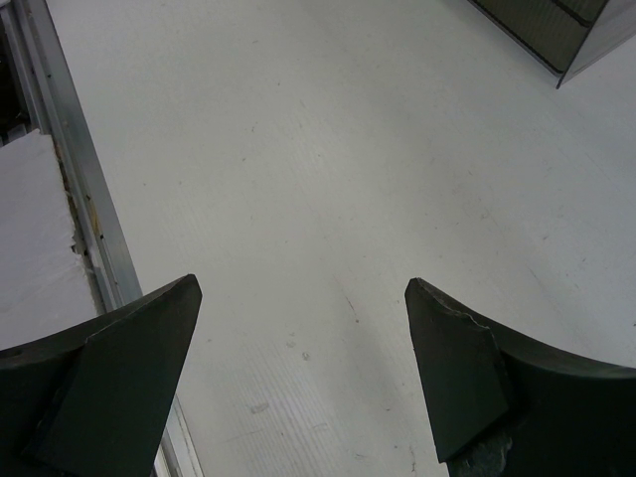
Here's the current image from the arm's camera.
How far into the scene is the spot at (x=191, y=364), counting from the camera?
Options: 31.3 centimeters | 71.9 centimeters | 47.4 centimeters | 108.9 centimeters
31.3 centimeters
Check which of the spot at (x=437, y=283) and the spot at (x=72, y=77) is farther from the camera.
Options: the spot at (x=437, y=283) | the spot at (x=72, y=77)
the spot at (x=72, y=77)
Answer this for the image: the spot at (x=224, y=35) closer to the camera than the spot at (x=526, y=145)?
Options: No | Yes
No
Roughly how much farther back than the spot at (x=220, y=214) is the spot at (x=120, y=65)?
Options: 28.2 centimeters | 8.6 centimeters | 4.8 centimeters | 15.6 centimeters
8.6 centimeters
